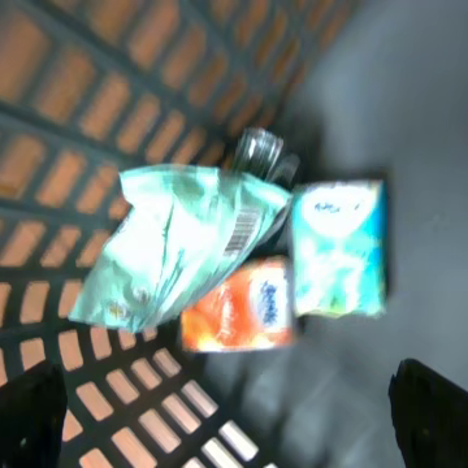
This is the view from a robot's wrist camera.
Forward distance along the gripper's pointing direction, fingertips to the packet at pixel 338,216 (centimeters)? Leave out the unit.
15.0
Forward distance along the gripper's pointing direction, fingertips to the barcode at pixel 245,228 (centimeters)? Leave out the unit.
11.5
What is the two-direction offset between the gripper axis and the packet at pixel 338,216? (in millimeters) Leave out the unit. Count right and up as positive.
[65, -24]
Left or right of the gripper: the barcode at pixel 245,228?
right
